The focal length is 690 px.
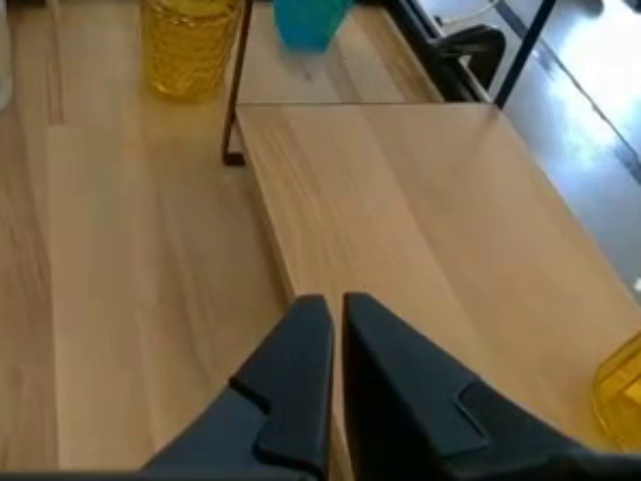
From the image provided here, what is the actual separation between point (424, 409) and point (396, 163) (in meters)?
0.381

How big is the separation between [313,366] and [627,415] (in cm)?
29.3

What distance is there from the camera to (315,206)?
15.72 inches

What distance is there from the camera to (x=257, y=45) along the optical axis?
578mm

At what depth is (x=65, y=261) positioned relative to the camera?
0.389 m

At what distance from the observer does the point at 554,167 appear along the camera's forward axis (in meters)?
2.047

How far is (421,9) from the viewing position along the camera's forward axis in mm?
650

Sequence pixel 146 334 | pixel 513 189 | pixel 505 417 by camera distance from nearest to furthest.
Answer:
pixel 505 417 < pixel 146 334 < pixel 513 189

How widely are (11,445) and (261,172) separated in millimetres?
197

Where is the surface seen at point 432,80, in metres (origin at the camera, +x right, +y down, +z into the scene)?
(0.096, -0.139, 0.599)

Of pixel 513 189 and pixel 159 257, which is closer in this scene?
pixel 159 257

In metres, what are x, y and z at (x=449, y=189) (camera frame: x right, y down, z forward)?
(0.079, -0.032, 0.436)

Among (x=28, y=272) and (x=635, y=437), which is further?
(x=28, y=272)

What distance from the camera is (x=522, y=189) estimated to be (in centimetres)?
45.2

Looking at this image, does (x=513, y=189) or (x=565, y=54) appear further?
(x=565, y=54)

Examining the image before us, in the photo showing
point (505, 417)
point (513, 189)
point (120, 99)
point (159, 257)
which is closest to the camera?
point (505, 417)

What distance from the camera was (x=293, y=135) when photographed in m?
0.438

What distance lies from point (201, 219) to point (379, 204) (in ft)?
0.368

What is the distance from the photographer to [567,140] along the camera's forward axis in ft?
7.099

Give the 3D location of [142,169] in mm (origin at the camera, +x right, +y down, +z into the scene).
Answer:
(-119, -47, 452)

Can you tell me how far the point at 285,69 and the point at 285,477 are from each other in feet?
1.809

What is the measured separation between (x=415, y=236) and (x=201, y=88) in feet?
0.674

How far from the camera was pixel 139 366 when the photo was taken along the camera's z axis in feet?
1.171
